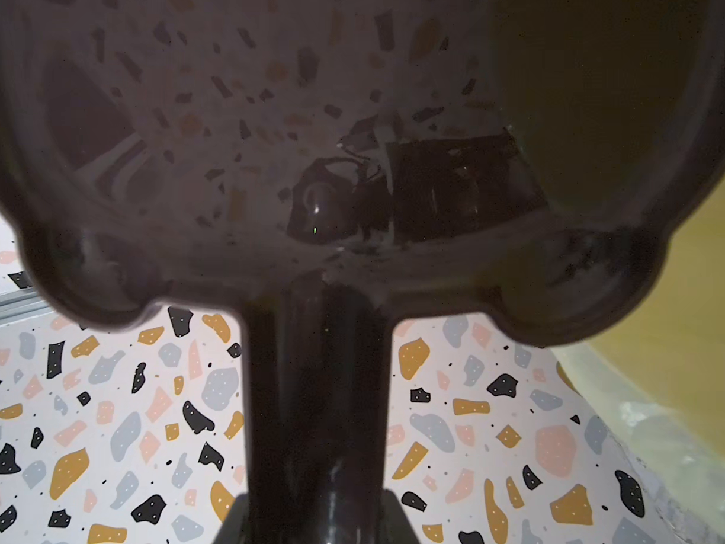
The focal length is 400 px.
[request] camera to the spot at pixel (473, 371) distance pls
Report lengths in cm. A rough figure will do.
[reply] 60
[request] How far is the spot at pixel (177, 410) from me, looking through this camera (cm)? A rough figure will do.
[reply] 53
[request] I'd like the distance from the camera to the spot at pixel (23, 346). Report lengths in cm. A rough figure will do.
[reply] 55
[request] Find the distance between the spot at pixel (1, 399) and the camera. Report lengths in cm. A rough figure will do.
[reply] 51
